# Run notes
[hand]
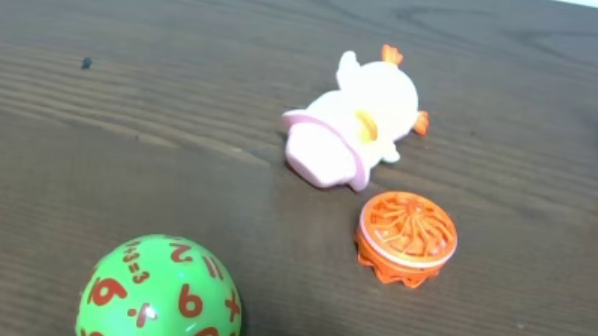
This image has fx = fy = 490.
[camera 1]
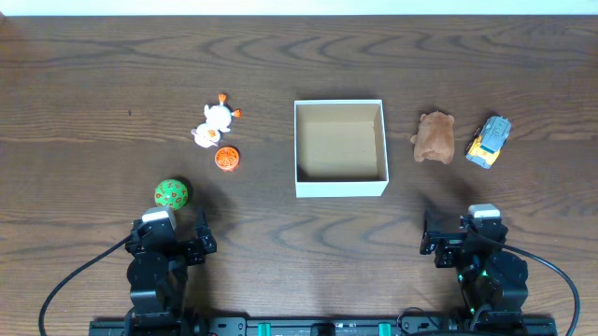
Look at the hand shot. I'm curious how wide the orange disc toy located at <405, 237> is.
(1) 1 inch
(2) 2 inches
2
